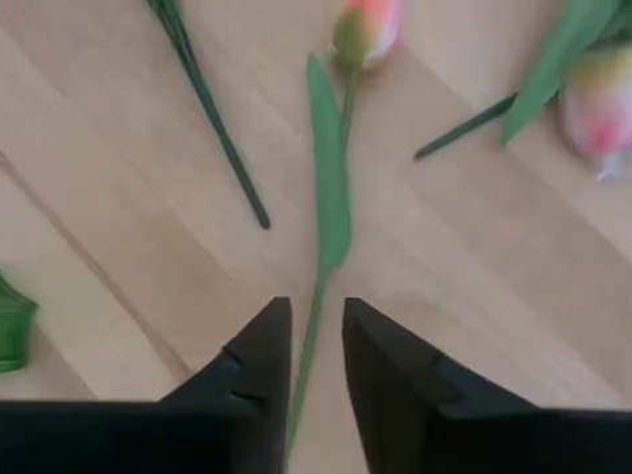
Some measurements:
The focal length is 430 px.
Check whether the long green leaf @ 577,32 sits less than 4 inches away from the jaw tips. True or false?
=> False
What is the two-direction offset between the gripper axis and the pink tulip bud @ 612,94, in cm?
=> Right by 12.4 centimeters and up by 5.1 centimeters
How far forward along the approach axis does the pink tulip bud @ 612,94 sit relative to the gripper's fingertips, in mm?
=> Around 85 millimeters
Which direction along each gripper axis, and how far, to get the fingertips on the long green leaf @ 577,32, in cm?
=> Right by 11.7 centimeters, up by 7.5 centimeters and forward by 10.4 centimeters
